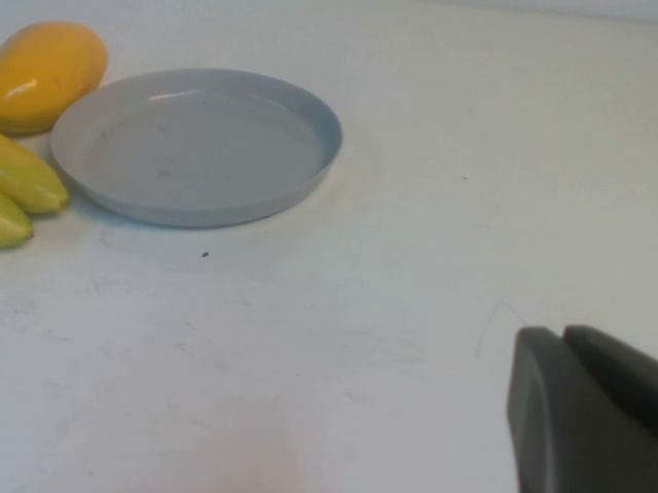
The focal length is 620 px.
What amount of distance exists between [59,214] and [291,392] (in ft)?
0.651

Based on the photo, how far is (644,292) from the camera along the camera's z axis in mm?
371

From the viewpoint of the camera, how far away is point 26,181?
37.5 cm

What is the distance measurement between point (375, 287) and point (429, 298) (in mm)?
31

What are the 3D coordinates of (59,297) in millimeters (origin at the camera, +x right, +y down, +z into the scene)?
(-141, 24, 337)

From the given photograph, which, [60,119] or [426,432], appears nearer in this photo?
[426,432]

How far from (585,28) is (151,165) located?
0.542 m

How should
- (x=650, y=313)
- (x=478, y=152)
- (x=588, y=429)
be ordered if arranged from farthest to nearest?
(x=478, y=152), (x=650, y=313), (x=588, y=429)

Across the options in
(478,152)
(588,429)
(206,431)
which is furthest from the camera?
(478,152)

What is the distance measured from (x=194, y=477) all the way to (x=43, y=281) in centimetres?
15.1

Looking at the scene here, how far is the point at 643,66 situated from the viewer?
0.638m

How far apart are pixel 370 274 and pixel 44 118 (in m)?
0.266

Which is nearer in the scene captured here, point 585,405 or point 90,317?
point 585,405

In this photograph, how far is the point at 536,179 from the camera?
18.01 inches

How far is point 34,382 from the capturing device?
29.4 cm

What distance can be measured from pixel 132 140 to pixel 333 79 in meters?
0.199

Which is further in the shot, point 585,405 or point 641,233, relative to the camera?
point 641,233

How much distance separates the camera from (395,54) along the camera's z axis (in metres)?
0.614

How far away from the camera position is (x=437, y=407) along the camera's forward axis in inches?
11.75

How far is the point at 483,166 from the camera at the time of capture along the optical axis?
0.466m

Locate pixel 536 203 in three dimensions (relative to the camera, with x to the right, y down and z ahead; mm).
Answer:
(151, -35, 434)

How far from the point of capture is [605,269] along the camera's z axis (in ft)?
1.261

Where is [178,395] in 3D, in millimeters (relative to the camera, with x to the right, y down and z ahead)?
(-67, 67, 293)
